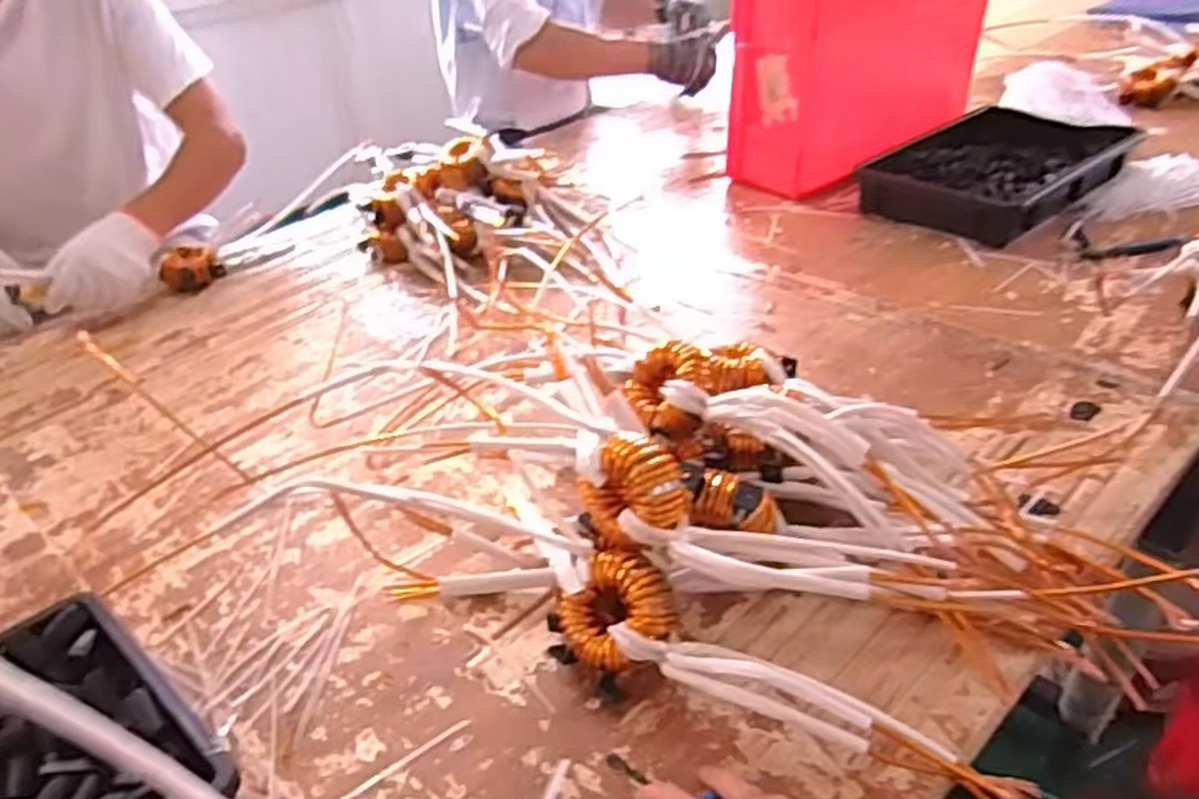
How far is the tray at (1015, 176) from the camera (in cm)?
124.2
